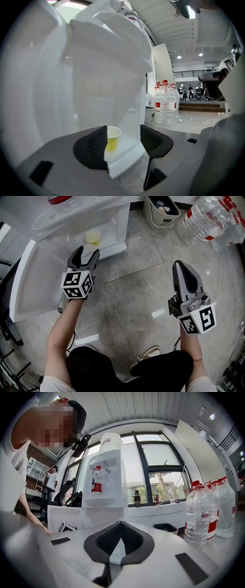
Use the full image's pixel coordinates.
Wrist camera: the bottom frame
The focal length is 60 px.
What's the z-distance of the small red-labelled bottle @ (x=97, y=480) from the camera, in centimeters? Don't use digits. thirty-two centimetres
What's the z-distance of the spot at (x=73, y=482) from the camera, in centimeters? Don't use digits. ninety-nine centimetres
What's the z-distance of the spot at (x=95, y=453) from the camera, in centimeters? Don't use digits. one hundred forty-four centimetres
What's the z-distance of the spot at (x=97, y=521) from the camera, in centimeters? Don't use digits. thirty-five centimetres
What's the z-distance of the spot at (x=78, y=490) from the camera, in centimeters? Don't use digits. one hundred twenty-three centimetres
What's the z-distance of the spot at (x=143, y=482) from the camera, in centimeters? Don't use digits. ninety-five centimetres
